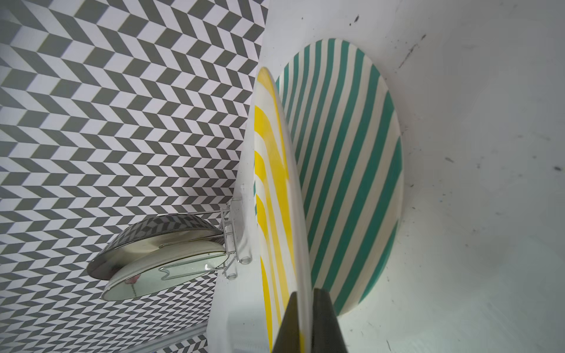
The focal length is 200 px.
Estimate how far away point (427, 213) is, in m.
0.11
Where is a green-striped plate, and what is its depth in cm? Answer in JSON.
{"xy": [338, 106], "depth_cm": 16.9}
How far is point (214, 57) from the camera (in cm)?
30.9
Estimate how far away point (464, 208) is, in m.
0.10
